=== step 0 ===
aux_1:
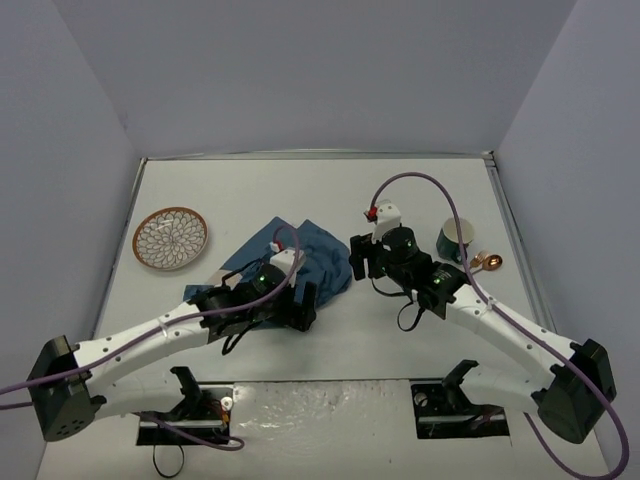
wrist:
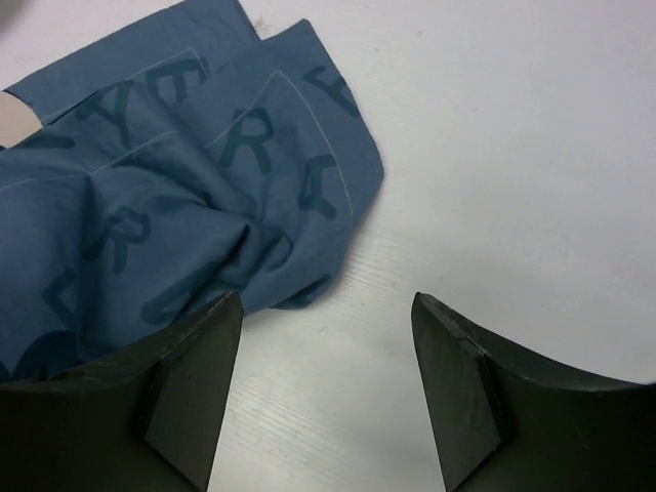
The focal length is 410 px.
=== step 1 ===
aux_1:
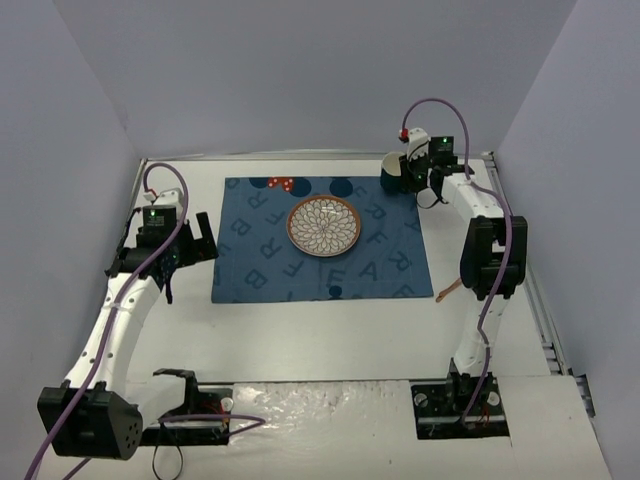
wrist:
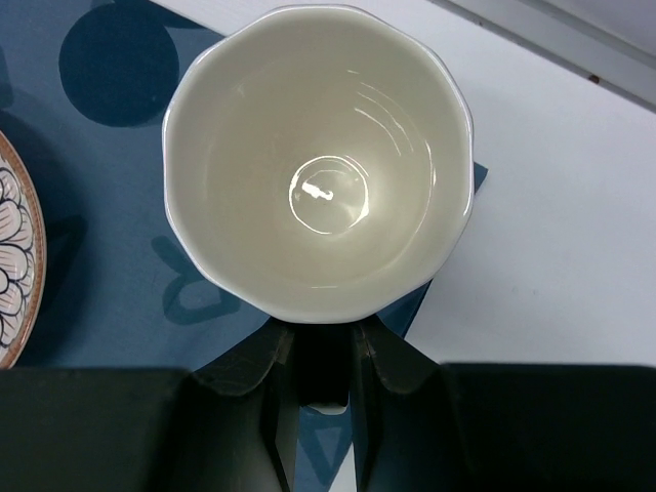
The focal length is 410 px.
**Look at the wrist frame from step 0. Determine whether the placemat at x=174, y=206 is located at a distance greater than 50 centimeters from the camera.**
No.

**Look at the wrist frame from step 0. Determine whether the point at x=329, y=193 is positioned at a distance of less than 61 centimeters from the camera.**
Yes.

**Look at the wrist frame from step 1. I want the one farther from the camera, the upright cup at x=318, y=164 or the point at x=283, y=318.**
The upright cup at x=318, y=164.

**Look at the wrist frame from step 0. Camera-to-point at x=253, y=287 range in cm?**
27.2 centimeters.

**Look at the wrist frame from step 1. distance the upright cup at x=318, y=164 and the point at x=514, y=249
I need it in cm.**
16.6 centimeters.

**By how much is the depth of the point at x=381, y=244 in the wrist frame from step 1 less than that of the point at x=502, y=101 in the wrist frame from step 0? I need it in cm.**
20.4 centimeters.

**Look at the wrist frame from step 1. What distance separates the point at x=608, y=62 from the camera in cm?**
25.6 centimeters.

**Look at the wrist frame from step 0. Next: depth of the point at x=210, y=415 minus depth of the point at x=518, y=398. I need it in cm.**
4.8 centimeters.

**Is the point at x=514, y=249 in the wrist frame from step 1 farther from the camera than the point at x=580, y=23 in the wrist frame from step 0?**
No.

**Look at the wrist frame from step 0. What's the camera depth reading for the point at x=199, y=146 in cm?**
33.3 centimeters.

